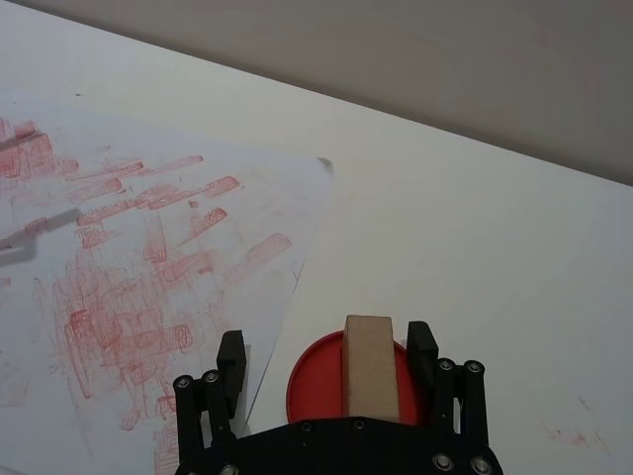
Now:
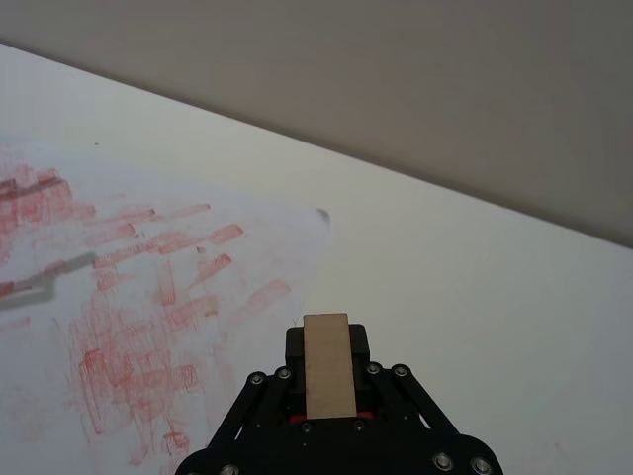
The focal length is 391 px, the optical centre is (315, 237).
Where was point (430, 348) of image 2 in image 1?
[444, 303]
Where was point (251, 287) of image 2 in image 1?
[249, 242]
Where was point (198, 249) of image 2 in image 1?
[190, 204]
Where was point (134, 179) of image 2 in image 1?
[119, 131]
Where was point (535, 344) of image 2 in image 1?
[558, 298]
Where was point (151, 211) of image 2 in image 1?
[139, 164]
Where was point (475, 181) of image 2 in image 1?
[491, 125]
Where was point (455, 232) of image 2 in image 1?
[470, 180]
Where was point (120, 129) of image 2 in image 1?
[103, 78]
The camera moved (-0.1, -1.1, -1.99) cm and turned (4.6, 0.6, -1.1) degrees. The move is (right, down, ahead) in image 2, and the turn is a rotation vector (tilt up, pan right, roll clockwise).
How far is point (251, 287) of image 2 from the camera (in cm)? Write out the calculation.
In image 1: (249, 242)
Lens distortion: small
Corrected for the turn = (249, 242) rotated by (-4.6, -0.6, 1.1) degrees = (244, 272)
Disparity in y = 272 - 287 = -15 px
Pixels from centre = 272 - 237 = 35 px
Depth = (focal length * move down - pixels from centre * move ahead) / disparity = (391 * (-1.1) - 35 * (-1.99)) / (-15) = (-430.1 - (-69.65)) / (-15) = -360.45 / (-15) = 24.0 cm
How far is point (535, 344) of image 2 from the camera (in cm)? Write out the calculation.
In image 1: (558, 298)
Lens distortion: small
Corrected for the turn = (558, 298) rotated by (-4.6, -0.6, 1.1) degrees = (555, 335)
Disparity in x = 555 - 535 = 20 px
Pixels from centre = 555 - 315 = 240 px
Depth = (focal length * move right - pixels from centre * move ahead) / disparity = (391 * (-0.1) - 240 * (-1.99)) / 20 = (-39.1 - (-477.6)) / 20 = 438.5 / 20 = 21.9 cm
